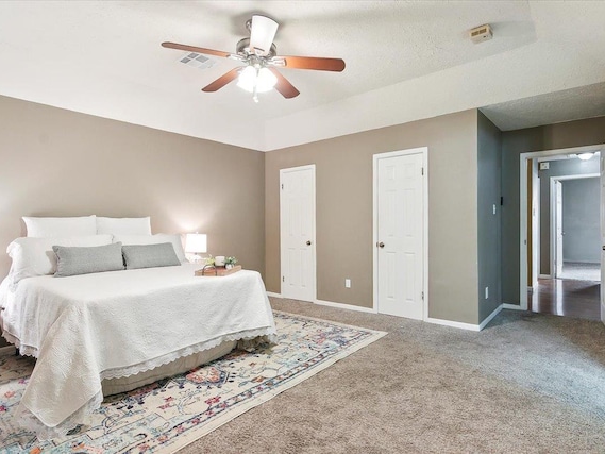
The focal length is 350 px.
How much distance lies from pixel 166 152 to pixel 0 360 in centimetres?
279

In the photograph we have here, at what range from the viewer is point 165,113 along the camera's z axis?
4.64 metres

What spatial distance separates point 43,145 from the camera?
3.75m

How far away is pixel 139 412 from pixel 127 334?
0.50 m

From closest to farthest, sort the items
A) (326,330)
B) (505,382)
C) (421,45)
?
1. (505,382)
2. (421,45)
3. (326,330)

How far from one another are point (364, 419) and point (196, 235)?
324 centimetres

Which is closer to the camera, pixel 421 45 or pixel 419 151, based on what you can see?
pixel 421 45

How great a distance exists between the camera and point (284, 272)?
5806 mm

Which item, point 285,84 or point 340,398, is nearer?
point 340,398

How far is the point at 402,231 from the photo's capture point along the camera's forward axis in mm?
4470

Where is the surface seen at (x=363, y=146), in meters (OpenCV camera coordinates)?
(0.84, -1.12, 4.83)

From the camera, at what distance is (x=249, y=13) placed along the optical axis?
2.79 meters

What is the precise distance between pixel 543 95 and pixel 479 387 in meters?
2.94

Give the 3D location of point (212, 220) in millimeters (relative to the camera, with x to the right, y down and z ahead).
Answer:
(-1338, -94, 5279)

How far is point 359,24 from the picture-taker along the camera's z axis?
9.54 ft

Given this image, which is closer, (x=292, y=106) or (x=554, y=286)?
(x=292, y=106)

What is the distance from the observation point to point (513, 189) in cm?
486

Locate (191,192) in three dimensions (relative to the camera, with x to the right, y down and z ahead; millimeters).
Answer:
(-1556, -479, 5026)

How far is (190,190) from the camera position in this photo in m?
5.01

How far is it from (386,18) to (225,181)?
339 centimetres

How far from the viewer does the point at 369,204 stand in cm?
478

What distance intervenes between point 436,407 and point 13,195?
420 cm

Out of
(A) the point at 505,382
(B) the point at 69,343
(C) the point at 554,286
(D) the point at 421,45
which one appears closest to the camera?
(B) the point at 69,343
